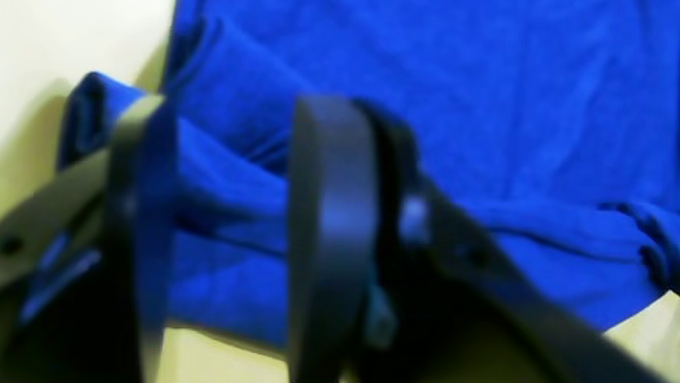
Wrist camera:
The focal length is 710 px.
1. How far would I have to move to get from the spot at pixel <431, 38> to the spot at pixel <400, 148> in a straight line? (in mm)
168 mm.
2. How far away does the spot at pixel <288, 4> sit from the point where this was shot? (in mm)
196 mm.
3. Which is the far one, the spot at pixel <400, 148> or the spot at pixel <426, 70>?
The spot at pixel <426, 70>.
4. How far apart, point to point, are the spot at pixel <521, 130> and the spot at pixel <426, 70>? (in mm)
73 mm.
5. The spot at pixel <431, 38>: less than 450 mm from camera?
Yes.
